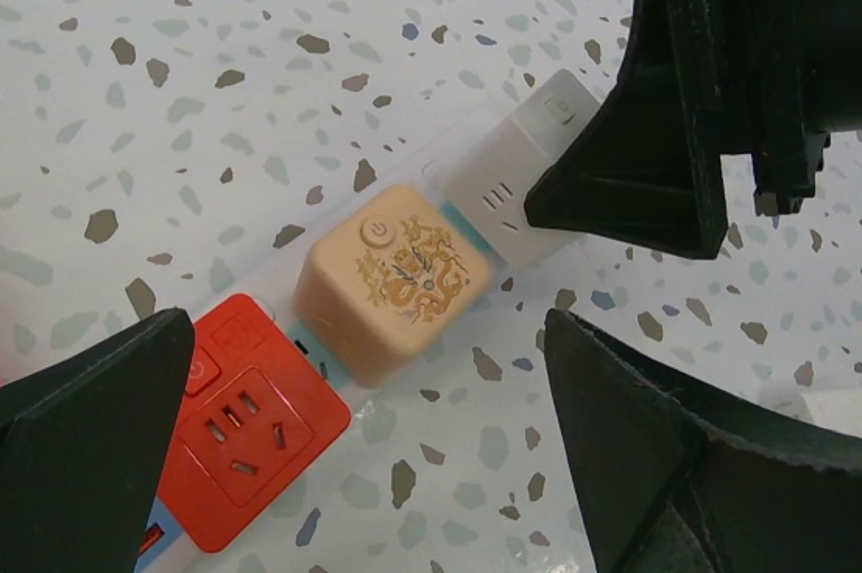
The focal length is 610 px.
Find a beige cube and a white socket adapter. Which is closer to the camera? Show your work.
Beige cube: pixel (395, 271), depth ≈ 22.8 cm
White socket adapter: pixel (494, 176), depth ≈ 25.9 cm
Depths: 22.8 < 25.9
Closer: beige cube
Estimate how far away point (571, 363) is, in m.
0.126
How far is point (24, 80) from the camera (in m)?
0.320
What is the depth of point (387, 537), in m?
0.266
